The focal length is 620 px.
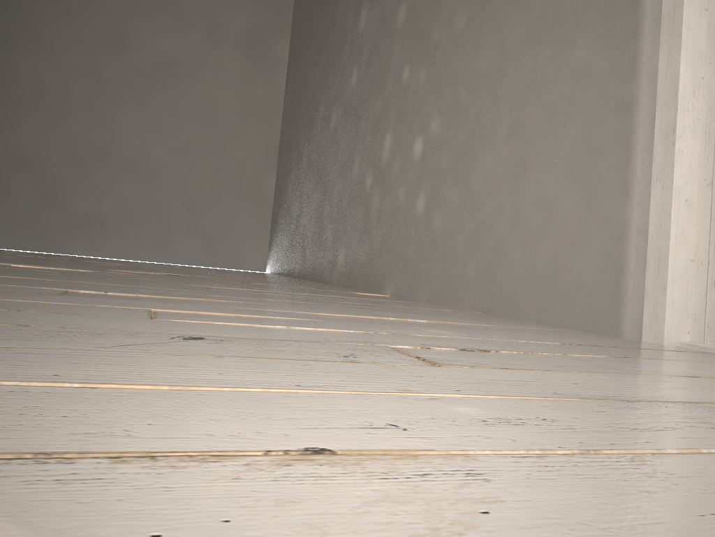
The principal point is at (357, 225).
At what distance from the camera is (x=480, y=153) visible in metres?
2.10

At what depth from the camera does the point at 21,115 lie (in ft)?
16.3

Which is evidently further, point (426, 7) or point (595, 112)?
point (426, 7)

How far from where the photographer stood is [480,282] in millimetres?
2000

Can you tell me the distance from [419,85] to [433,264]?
0.82 meters

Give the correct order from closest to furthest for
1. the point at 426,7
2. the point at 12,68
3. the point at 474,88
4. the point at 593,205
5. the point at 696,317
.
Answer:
the point at 696,317 → the point at 593,205 → the point at 474,88 → the point at 426,7 → the point at 12,68

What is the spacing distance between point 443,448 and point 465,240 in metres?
1.80

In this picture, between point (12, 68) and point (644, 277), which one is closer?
point (644, 277)

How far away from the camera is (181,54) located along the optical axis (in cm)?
540

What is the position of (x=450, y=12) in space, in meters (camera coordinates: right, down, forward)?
(0.37, -0.85, 2.45)

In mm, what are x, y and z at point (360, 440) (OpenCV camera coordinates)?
(2, 125, 362)

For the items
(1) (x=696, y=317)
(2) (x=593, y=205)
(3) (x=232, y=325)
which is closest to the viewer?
(3) (x=232, y=325)

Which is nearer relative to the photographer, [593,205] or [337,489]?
[337,489]

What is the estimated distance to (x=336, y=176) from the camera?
372cm

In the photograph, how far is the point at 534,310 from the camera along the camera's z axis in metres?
1.71

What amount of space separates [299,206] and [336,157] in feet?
2.92

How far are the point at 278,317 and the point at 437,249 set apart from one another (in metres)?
1.28

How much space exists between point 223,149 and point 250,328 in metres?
4.76

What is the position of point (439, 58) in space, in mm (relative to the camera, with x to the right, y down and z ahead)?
(332, -678, 2499)

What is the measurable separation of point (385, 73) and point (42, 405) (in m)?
2.89

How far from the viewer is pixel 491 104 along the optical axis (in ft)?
6.75

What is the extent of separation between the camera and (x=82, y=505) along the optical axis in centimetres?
24

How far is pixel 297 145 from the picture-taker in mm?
4870
